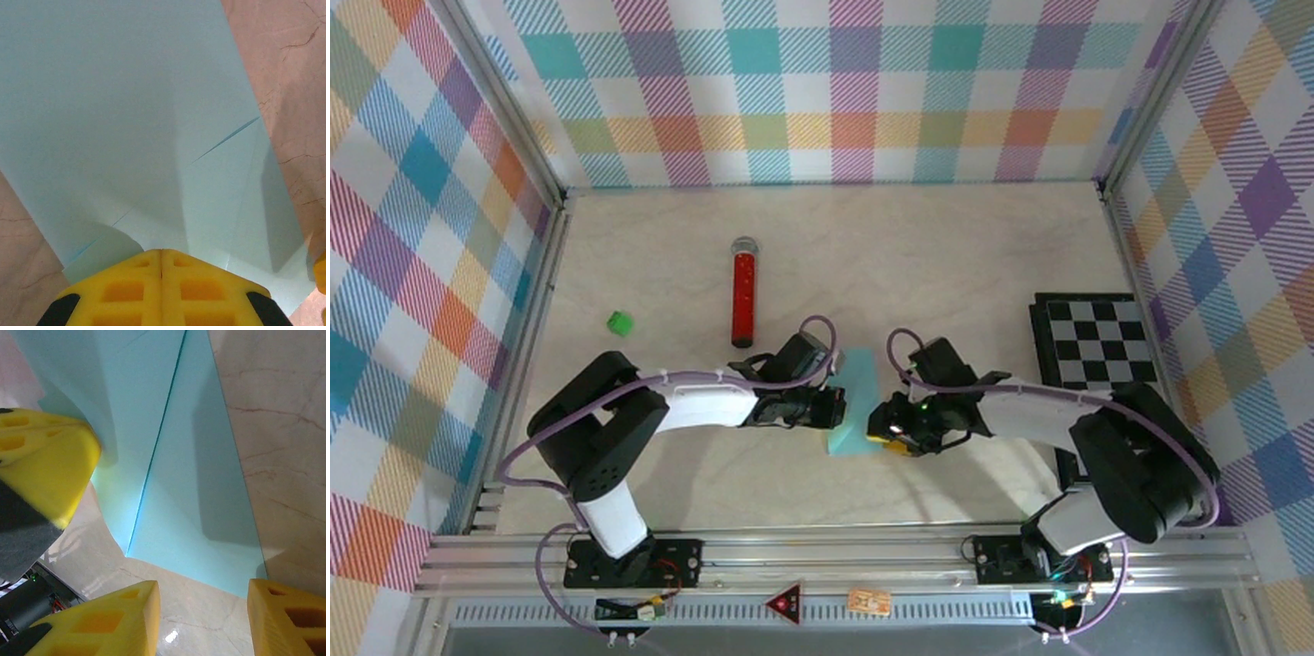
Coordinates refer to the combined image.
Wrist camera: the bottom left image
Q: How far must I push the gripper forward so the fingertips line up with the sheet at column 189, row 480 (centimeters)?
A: 1.6 centimeters
